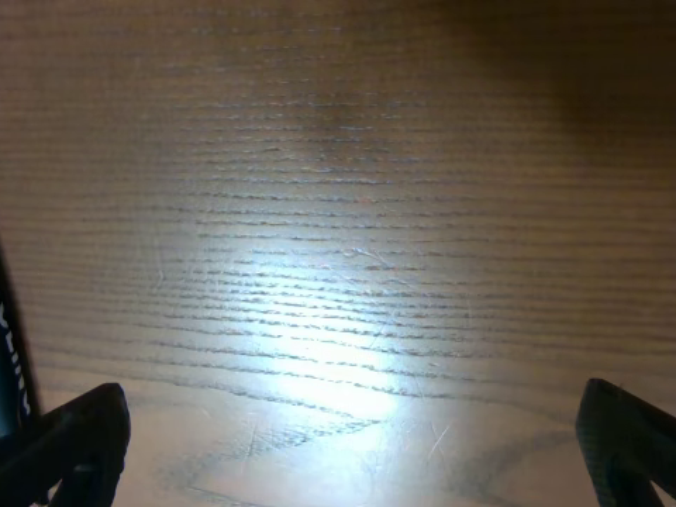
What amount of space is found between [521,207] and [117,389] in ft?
0.449

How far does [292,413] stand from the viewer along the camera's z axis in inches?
7.96

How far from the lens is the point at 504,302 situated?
0.174 meters

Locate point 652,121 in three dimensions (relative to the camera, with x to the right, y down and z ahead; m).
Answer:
(0.104, -0.044, 0.147)

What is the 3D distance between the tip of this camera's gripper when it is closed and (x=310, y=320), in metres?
0.092

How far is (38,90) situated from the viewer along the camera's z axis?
0.167m

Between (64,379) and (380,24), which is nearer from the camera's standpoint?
(380,24)

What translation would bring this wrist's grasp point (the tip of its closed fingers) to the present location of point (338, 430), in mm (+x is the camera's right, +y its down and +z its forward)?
(-2, 44, 107)

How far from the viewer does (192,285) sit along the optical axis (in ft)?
0.612

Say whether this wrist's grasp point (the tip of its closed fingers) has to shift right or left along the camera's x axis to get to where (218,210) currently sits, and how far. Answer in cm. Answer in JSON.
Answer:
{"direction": "left", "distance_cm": 4.7}

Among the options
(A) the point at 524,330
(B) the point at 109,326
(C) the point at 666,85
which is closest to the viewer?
(C) the point at 666,85

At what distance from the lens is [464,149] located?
157 millimetres

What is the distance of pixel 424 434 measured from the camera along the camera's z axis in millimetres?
198

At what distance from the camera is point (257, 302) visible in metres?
0.186

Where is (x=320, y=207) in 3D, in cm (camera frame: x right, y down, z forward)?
(-0.6, -1.7, 17.0)

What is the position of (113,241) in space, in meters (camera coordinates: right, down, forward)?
(-0.090, -0.005, 0.184)

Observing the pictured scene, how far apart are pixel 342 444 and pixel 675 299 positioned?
14.6 centimetres

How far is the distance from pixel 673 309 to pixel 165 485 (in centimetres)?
23.7

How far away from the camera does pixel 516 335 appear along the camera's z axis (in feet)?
0.583

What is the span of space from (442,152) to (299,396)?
0.386ft

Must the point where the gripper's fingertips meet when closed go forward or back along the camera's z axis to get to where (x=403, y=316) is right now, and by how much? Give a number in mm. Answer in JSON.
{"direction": "forward", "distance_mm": 86}

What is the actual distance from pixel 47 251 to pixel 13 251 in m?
0.015

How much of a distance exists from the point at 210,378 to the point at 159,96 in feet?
0.383

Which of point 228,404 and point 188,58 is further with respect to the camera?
point 228,404

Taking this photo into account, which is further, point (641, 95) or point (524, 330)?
point (524, 330)

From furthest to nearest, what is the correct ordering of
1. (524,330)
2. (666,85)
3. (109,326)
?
(109,326) > (524,330) > (666,85)

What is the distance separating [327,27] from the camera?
0.149m
